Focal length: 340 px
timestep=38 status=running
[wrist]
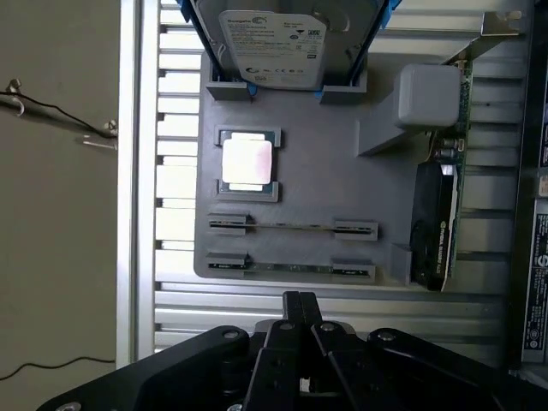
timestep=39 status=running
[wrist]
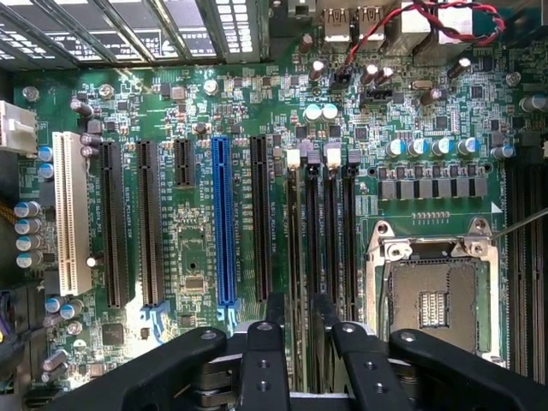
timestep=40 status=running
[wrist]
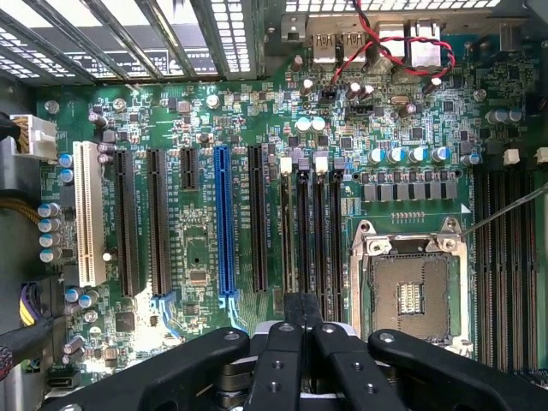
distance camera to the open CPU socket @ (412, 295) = 21.7 centimetres
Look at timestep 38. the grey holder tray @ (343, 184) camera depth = 30.2 centimetres
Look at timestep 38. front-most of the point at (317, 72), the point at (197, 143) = The point at (317, 72)
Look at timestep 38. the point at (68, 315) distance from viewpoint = 121.9 centimetres
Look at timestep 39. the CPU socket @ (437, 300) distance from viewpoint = 19.2 centimetres
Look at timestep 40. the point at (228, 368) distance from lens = 10.0 centimetres
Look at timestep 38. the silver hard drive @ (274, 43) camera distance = 21.1 centimetres
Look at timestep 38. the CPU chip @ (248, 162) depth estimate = 29.0 centimetres
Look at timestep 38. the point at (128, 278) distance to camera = 31.9 centimetres
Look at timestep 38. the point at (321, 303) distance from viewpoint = 31.6 centimetres
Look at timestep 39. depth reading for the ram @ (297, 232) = 19.0 centimetres
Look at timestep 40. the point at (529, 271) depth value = 21.9 centimetres
